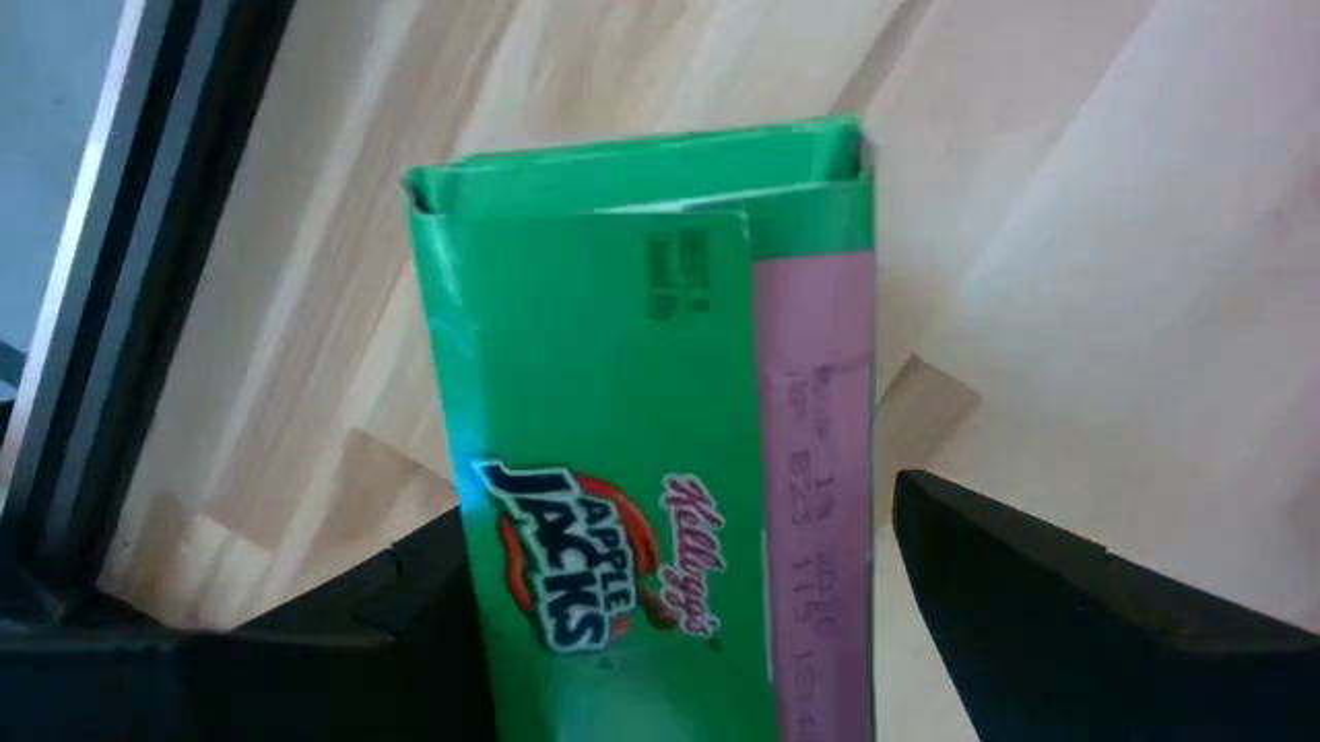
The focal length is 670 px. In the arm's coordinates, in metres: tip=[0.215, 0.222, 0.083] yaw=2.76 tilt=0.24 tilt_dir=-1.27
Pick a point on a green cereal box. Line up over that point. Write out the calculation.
Green cereal box: pixel (640, 413)
Where the gripper would land: (727, 493)
Gap right in the image ≈ -0.004 m
Gap up in the image ≈ 0.024 m
Image right, in the arm's axes = (cos(yaw), sin(yaw)) = (cos(2.76), sin(2.76)) = (-0.928, 0.372)
Image up, in the arm's axes = (-sin(yaw), cos(yaw)) = (-0.372, -0.928)
Move = gap right · image right + gap up · image up = -0.004 · (-0.928, 0.372) + 0.024 · (-0.372, -0.928) = (-0.005, -0.024) m
Goal = tip + move = (0.215, 0.222) + (-0.005, -0.024) = (0.210, 0.198) m
Distance to move = √((-0.005)² + (-0.024)²) = 0.025 m
Already lined up (within 0.02 m)? 0.025 ≥ 0.02, so no
